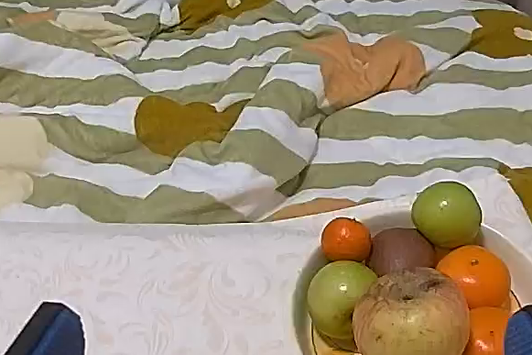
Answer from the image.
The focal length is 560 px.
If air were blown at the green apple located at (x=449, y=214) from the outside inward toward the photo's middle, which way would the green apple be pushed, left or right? Left.
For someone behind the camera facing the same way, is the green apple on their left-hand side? No.
